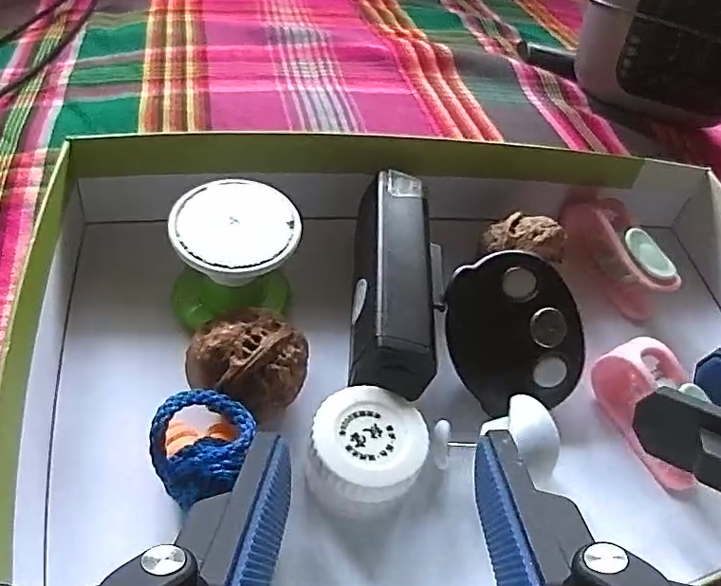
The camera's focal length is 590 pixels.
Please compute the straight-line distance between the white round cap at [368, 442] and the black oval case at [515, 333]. About 53mm, straight-line.
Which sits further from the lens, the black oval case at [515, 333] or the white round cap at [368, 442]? The farther one is the black oval case.
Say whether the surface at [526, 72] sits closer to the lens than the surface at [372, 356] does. nope
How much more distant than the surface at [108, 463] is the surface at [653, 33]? About 130mm further away.
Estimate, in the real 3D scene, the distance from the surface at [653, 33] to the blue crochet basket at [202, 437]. About 289mm, straight-line.
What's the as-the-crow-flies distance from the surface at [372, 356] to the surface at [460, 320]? About 30mm.
